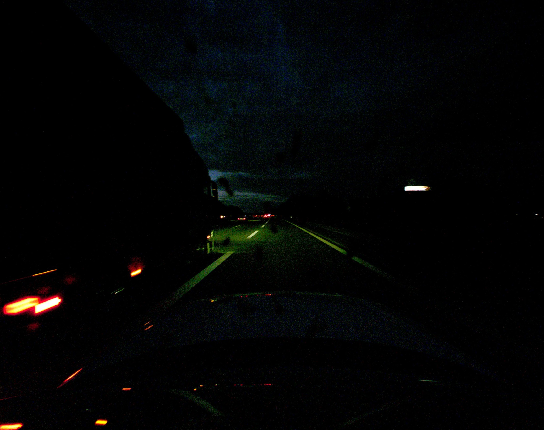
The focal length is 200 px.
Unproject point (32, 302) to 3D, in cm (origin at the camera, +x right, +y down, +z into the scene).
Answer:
(-246, 88, 205)

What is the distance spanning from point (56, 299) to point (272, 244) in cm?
844

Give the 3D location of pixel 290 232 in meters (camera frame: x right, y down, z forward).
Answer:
(1.26, 1.60, 17.47)

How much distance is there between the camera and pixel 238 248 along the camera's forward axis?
375 inches

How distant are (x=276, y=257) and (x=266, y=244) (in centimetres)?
352

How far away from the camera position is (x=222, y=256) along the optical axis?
7586mm

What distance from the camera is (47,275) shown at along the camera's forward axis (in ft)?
8.21

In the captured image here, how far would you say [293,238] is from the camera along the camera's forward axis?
1326 centimetres

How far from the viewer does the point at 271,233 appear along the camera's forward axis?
55.8 feet

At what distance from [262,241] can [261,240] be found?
1.45 feet

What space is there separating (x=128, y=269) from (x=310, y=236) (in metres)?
11.5

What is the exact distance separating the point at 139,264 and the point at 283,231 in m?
15.8

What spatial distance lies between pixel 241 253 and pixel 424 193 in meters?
34.5

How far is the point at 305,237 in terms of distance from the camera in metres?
13.6

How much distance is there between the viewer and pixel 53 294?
7.78 feet

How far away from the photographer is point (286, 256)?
24.5ft

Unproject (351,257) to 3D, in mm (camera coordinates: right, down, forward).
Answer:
(2637, 1507, 7076)

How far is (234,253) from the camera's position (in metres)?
8.31
